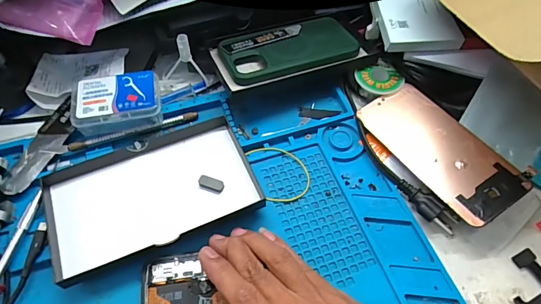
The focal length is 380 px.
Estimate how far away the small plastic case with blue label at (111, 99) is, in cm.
37.4
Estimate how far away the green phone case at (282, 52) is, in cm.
41.6
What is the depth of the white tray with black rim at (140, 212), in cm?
33.9
